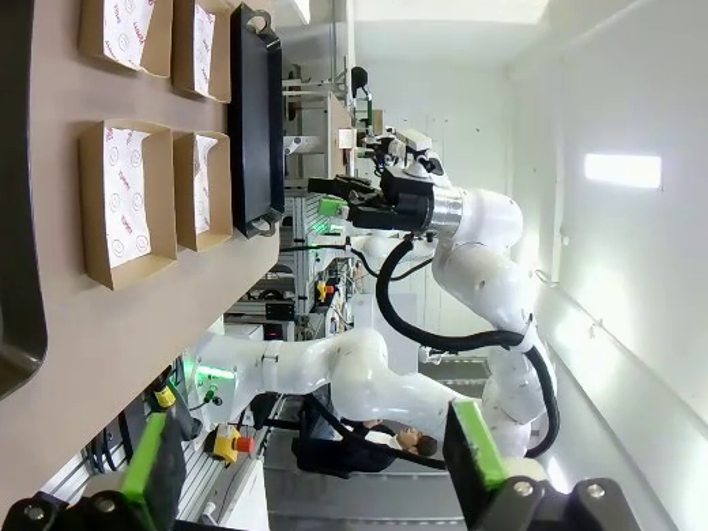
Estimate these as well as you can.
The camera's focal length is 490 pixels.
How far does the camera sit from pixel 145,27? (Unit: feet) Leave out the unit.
1.4
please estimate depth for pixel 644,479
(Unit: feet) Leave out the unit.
7.9
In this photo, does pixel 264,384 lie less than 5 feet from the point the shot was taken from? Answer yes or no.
yes
